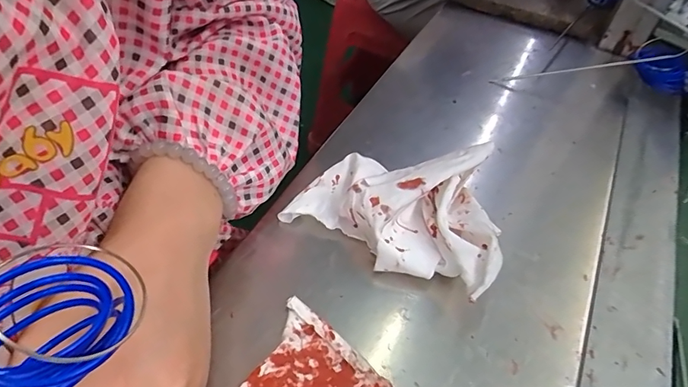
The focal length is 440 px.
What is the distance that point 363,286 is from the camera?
0.923ft

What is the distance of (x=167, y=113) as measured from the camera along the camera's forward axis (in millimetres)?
238

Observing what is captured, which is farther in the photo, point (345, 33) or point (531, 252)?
point (345, 33)

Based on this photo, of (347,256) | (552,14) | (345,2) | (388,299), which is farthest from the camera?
(345,2)

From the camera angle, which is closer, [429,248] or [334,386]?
[334,386]

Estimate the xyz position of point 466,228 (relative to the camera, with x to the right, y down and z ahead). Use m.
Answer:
(0.076, 0.021, 0.273)

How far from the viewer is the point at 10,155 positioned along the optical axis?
0.161 m

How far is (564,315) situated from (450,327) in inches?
2.86

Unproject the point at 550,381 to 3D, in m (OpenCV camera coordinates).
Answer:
(0.116, 0.105, 0.246)

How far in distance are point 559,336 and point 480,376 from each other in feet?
0.197

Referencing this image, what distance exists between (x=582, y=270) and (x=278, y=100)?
0.240m

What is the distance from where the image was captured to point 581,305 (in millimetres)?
280

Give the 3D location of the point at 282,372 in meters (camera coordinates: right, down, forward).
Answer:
(-0.033, 0.097, 0.238)

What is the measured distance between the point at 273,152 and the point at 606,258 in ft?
0.798

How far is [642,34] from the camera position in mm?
491

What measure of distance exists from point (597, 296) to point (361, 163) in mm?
184

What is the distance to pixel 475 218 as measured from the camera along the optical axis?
278 mm

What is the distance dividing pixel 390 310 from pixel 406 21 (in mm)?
758

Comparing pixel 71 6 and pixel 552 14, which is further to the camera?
pixel 552 14

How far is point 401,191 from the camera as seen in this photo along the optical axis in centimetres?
28.1

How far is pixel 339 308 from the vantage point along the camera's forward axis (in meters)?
0.268

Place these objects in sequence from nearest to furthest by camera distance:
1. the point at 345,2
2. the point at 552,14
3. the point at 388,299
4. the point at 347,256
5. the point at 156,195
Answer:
the point at 156,195 → the point at 388,299 → the point at 347,256 → the point at 552,14 → the point at 345,2

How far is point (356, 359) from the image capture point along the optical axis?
0.240m
